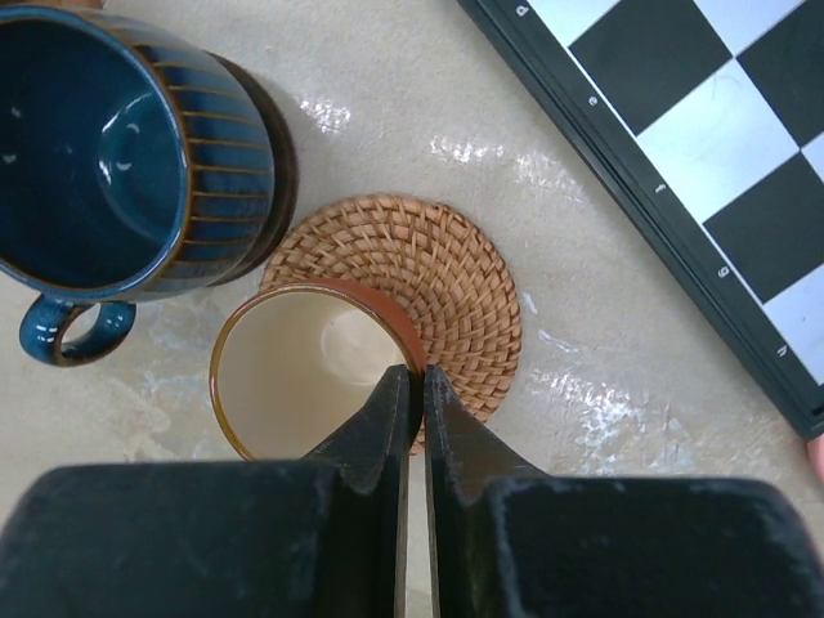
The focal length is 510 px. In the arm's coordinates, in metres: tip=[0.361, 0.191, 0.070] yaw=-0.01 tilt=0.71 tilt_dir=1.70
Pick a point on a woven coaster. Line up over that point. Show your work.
Woven coaster: pixel (407, 247)
Spot straight below the gripper: (433, 340)
Error right in the image ≈ -0.010 m
Error up in the image ≈ 0.036 m
Image right, in the arm's axes = (cos(yaw), sin(yaw)) = (cos(-0.01), sin(-0.01)) = (1.000, -0.010)
Image up, in the arm's axes = (-sin(yaw), cos(yaw)) = (0.010, 1.000)
Move = error right * image right + error up * image up = -0.010 * (1.000, -0.010) + 0.036 * (0.010, 1.000) = (-0.010, 0.036) m
Target = tip + move = (0.361, 0.191) + (-0.010, 0.036) = (0.351, 0.227) m
Distance to move = sqrt((-0.010)^2 + 0.036^2) = 0.037 m
Lined up before moving (within 0.02 m)? 0.037 >= 0.02, so no
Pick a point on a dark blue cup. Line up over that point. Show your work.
Dark blue cup: pixel (149, 173)
Spot straight below the gripper: (433, 340)
Error right in the image ≈ -0.109 m
Error up in the image ≈ 0.064 m
Image right, in the arm's axes = (cos(yaw), sin(yaw)) = (cos(-0.01), sin(-0.01)) = (1.000, -0.010)
Image up, in the arm's axes = (-sin(yaw), cos(yaw)) = (0.010, 1.000)
Move = error right * image right + error up * image up = -0.109 * (1.000, -0.010) + 0.064 * (0.010, 1.000) = (-0.108, 0.065) m
Target = tip + move = (0.361, 0.191) + (-0.108, 0.065) = (0.253, 0.256) m
Distance to move = sqrt((-0.108)^2 + 0.065^2) = 0.126 m
Lined up before moving (within 0.02 m)? 0.126 >= 0.02, so no
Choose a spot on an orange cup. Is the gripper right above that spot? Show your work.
Orange cup: pixel (301, 354)
Spot straight below the gripper: (433, 340)
Error right in the image ≈ -0.042 m
Error up in the image ≈ 0.002 m
Image right, in the arm's axes = (cos(yaw), sin(yaw)) = (cos(-0.01), sin(-0.01)) = (1.000, -0.010)
Image up, in the arm's axes = (-sin(yaw), cos(yaw)) = (0.010, 1.000)
Move = error right * image right + error up * image up = -0.042 * (1.000, -0.010) + 0.002 * (0.010, 1.000) = (-0.042, 0.002) m
Target = tip + move = (0.361, 0.191) + (-0.042, 0.002) = (0.319, 0.193) m
Distance to move = sqrt((-0.042)^2 + 0.002^2) = 0.042 m
Lined up (within 0.02 m)? 0.042 >= 0.02, so no
